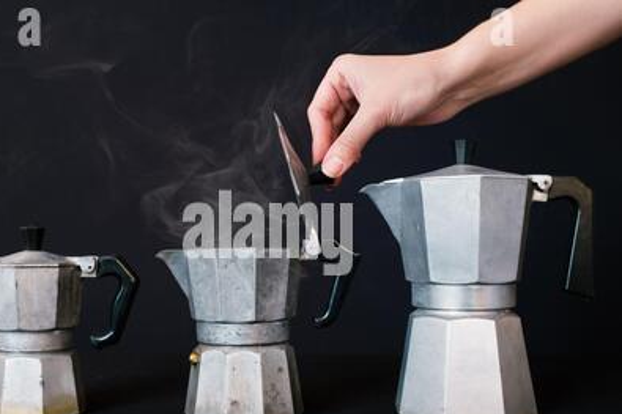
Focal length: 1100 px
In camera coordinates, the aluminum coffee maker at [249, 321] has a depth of 0.727 metres.
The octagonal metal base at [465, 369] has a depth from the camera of 0.727 metres.
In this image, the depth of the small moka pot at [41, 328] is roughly 0.752 metres.
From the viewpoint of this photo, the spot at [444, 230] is 0.729 metres away.
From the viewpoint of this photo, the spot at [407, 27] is 1.126 metres away.
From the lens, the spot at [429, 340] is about 0.742 metres away.
